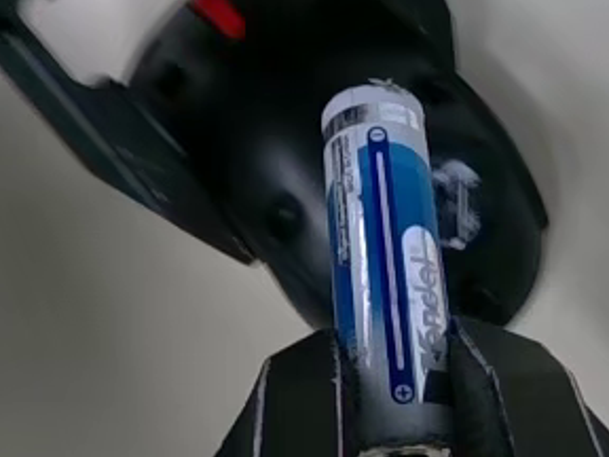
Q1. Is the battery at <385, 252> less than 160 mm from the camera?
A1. Yes

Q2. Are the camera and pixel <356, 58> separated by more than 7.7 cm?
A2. Yes

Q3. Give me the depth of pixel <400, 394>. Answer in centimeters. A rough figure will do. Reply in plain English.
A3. Measured from the camera, pixel <400, 394> is 9 cm away.

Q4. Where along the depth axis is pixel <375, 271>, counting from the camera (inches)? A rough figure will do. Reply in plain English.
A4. In camera coordinates, pixel <375, 271> has a depth of 4 in.

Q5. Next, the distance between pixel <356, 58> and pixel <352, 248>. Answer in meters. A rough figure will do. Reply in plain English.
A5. Measured in 3D, the distance from pixel <356, 58> to pixel <352, 248> is 0.08 m.

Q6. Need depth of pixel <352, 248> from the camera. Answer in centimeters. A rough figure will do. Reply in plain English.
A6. The range from the camera to pixel <352, 248> is 11 cm.

